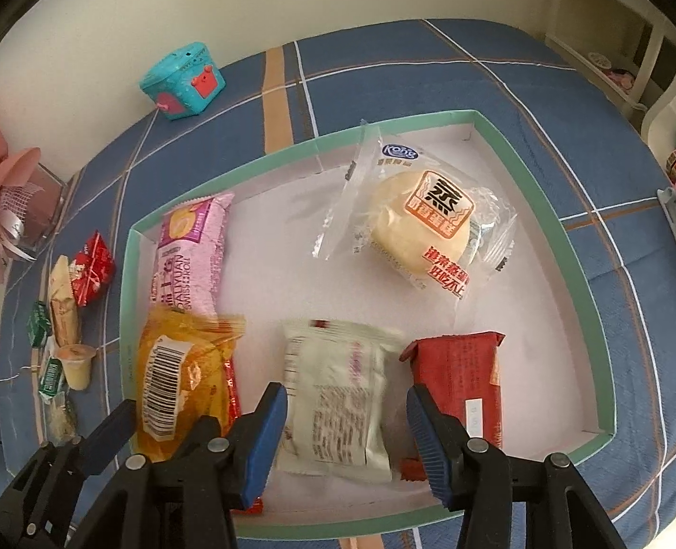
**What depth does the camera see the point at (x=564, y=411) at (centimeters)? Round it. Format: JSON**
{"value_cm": 11}

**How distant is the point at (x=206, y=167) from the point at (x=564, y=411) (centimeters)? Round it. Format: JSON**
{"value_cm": 33}

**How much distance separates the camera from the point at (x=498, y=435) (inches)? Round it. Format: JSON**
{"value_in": 4}

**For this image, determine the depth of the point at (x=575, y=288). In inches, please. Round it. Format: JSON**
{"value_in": 5}

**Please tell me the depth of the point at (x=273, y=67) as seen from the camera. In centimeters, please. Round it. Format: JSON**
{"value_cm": 30}

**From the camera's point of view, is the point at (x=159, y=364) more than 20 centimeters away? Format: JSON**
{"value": false}

